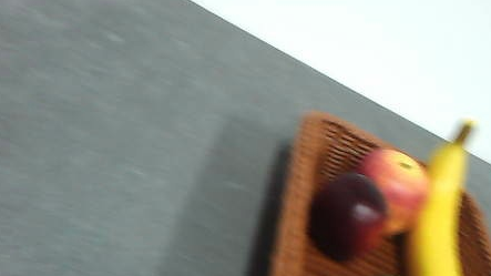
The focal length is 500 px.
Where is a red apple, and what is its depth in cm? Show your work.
Pixel: (399, 182)
Opposite edges: (384, 150), (413, 220)
Apparent size = √((413 - 384)² + (220 - 150)²) = 76 px
Actual size ≈ 6.6 cm
Distance = focal length × actual size / apparent size = 500 × 6.6 / 76 = 43.4 cm
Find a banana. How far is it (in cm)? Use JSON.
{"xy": [438, 235], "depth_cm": 42.0}
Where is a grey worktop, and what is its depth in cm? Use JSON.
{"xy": [67, 235], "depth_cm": 30.3}
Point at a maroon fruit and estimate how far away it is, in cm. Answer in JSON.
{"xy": [348, 214], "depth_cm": 37.0}
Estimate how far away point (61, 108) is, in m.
0.386
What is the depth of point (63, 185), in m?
0.330
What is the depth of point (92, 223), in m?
0.319
